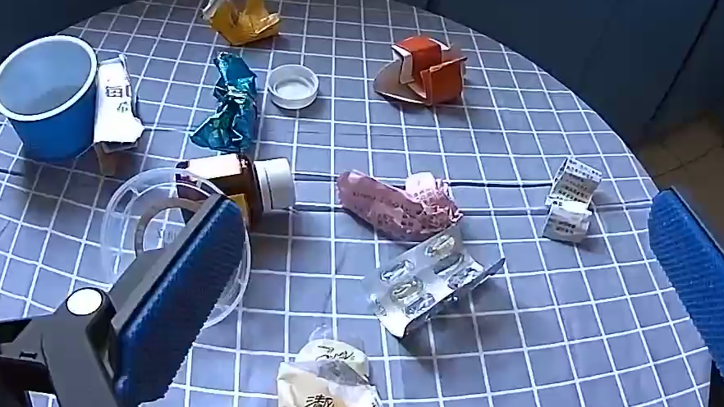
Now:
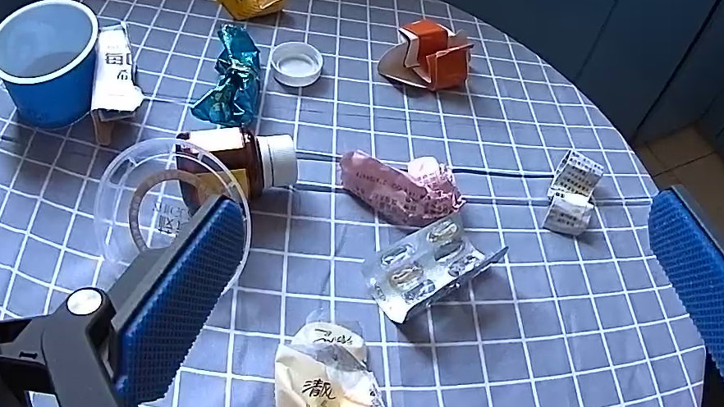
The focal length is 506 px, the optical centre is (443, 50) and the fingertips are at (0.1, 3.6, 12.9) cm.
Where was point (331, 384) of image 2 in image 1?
[333, 399]
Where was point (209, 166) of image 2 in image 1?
[209, 194]
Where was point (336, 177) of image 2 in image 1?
[334, 197]
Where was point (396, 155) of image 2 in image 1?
[394, 172]
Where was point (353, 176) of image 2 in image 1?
[350, 195]
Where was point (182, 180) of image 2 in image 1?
[184, 208]
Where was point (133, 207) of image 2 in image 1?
[138, 235]
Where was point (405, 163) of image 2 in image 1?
[403, 180]
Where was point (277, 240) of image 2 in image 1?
[279, 261]
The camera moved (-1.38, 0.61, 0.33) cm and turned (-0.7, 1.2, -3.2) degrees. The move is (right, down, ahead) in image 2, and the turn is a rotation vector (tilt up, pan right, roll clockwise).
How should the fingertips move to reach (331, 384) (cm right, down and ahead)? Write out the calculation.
Same point in image 1: (333, 399)
Lens distortion: too large to triangulate
Depth ≈ 19.0 cm
Right of the camera ≈ -5.1 cm
Down from the camera ≈ 15.2 cm
Offset = (right, down, depth) − fingertips = (-5.1, 15.2, 19.0) − (0.1, 3.6, 12.9) = (-5.2, 11.6, 6.1) cm
Would closing now pinch that exact spot? no
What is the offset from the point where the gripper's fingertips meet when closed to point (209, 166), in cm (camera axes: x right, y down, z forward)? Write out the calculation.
Same point in image 1: (209, 194)
Lens distortion: too large to triangulate
Depth ≈ 24.1 cm
Right of the camera ≈ -12.3 cm
Down from the camera ≈ 6.1 cm
Offset = (right, down, depth) − fingertips = (-12.3, 6.1, 24.1) − (0.1, 3.6, 12.9) = (-12.4, 2.5, 11.2) cm
Would closing now pinch that exact spot? no
